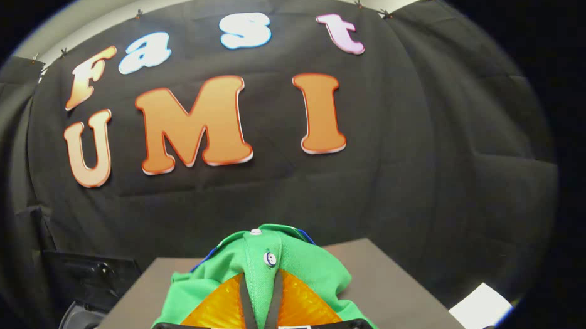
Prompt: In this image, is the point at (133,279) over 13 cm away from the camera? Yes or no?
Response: yes

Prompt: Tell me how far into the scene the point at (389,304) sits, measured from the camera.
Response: 14.5 cm

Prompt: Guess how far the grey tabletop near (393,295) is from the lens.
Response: 15.9 cm

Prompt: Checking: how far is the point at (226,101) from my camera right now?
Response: 60.5 cm

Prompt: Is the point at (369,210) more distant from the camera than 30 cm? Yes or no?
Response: yes

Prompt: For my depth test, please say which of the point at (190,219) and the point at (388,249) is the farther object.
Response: the point at (388,249)

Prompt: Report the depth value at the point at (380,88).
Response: 71.9 cm

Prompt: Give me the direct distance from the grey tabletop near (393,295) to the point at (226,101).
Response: 67.5 cm

